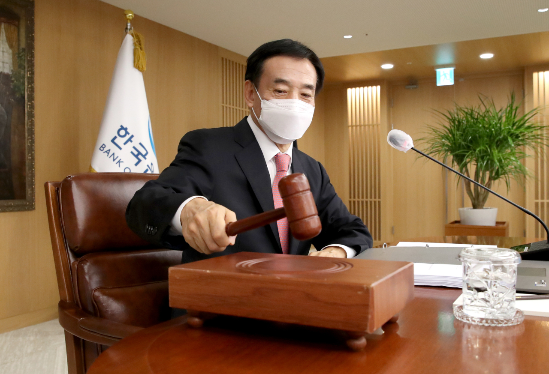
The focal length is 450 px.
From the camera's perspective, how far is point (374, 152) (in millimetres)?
7609

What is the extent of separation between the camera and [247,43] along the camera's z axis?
17.3 ft

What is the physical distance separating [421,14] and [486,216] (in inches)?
81.7

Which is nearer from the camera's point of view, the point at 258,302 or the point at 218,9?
the point at 258,302

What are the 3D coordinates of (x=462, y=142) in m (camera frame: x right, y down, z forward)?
(1.82, -0.44, 4.32)

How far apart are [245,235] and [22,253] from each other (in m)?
3.01

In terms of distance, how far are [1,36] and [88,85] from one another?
2.57 feet

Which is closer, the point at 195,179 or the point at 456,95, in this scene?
the point at 195,179

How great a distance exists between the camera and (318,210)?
1.54 m

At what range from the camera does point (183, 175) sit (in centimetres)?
129

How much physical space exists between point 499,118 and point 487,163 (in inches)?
17.2

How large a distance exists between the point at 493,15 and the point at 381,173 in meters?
3.40

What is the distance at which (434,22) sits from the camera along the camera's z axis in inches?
181

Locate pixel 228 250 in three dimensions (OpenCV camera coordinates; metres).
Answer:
(-0.13, 0.18, 1.25)

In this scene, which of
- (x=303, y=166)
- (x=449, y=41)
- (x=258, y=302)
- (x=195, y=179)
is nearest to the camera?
(x=258, y=302)

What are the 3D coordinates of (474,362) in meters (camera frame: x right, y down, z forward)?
(0.26, 0.23, 0.59)

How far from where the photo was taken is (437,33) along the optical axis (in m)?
4.94

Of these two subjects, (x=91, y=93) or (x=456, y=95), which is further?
(x=456, y=95)

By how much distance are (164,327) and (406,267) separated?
42 cm

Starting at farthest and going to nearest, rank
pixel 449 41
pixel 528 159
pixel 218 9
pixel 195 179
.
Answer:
pixel 528 159, pixel 449 41, pixel 218 9, pixel 195 179

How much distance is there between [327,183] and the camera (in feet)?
5.43

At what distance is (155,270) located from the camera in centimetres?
144

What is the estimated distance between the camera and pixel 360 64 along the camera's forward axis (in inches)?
255
